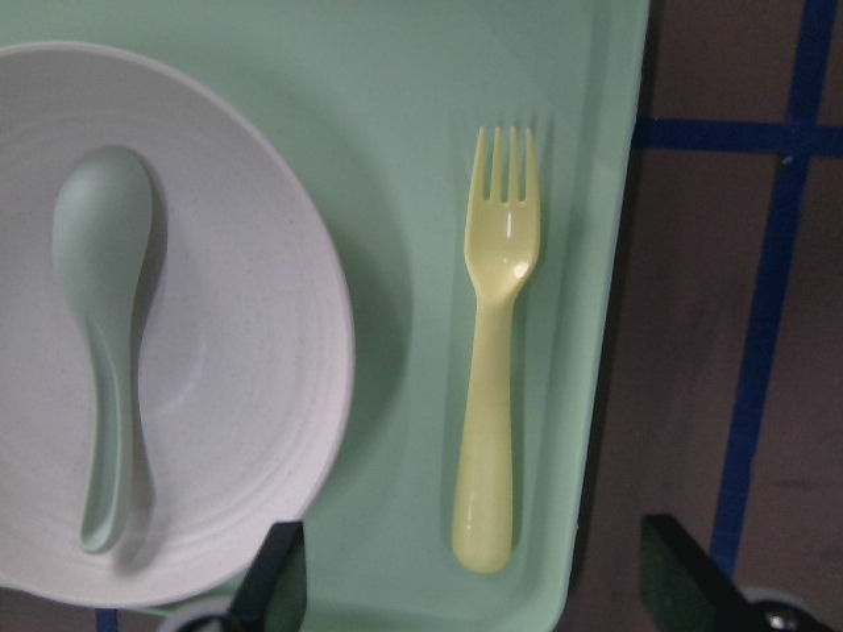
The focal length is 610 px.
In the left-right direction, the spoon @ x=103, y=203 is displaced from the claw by 12.3 centimetres to the left.
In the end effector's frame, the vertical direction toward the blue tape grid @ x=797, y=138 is up.
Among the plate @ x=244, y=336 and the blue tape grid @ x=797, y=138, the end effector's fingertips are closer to the plate.
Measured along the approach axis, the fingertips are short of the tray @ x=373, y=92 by 6.5 centimetres.
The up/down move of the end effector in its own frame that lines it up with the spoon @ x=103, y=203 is 9.2 centimetres up.
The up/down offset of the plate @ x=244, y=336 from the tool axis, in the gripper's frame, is 4.4 centimetres up.
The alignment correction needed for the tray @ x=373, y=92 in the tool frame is 3.0 centimetres to the left and 13.0 centimetres up.
